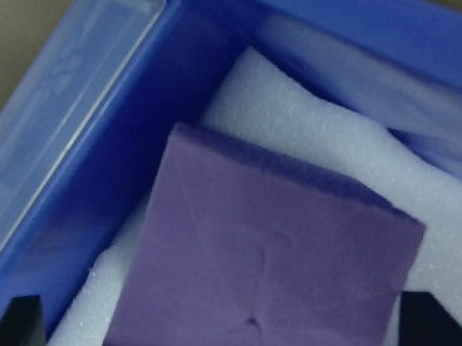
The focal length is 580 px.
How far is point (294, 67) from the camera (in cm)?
17.2
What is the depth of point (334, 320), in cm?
12.7
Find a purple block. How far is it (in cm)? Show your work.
Location: (264, 281)
Edge pixels: (134, 253), (385, 334)
Span in pixels = sqrt((385 - 134)^2 + (334 - 253)^2) = 264 px
Real span: about 5.8 cm
Depth = focal length * real span / span in pixels = 580 * 5.8 / 264 = 12.7 cm
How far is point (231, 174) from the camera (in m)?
0.128
